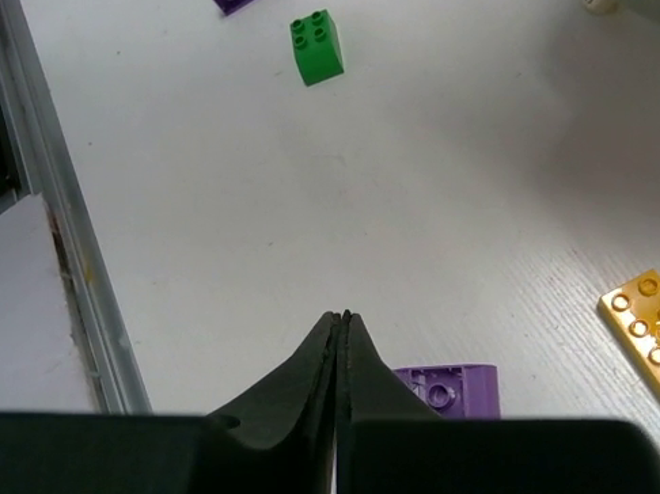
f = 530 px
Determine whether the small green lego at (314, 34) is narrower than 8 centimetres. yes
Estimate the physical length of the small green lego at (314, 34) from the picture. 4.9 centimetres
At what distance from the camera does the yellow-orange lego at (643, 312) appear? 27.3 centimetres
